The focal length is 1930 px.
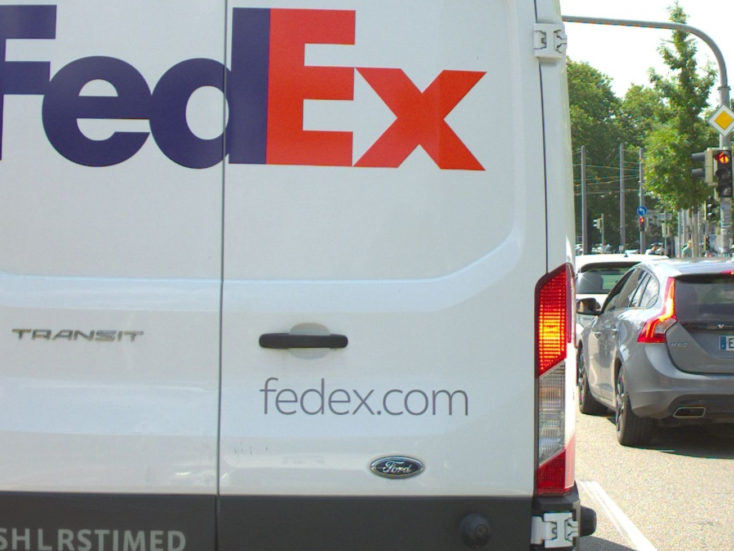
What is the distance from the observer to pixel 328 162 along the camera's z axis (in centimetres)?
518

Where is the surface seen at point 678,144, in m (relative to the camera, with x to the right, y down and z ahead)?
(6.61, -2.75, 40.92)

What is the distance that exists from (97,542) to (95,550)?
0.06 metres

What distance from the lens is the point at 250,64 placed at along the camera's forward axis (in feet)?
17.1

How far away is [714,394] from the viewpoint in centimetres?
1411

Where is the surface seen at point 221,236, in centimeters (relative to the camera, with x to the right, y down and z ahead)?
(-39, -10, 522)

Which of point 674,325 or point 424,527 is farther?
point 674,325

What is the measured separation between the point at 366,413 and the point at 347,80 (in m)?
0.90

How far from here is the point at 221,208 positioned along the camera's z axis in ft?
17.2

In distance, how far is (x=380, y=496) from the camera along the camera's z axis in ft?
16.8

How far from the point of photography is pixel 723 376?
14184mm

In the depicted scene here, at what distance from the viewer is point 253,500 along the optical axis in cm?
514

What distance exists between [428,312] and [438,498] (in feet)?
1.62

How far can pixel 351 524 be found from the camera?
5109 mm

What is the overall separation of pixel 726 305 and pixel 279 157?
9.54 meters

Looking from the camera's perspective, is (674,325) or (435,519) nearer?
(435,519)

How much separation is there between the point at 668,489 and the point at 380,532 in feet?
25.0

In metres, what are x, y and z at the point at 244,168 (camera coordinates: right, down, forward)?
(-0.33, -0.29, 5.20)

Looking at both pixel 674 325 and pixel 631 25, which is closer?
pixel 674 325

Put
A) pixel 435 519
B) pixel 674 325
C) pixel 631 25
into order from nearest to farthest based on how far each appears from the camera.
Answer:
pixel 435 519 < pixel 674 325 < pixel 631 25

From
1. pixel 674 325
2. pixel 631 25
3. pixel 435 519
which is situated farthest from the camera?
pixel 631 25

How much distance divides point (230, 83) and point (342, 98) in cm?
31

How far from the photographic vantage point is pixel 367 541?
5.09m
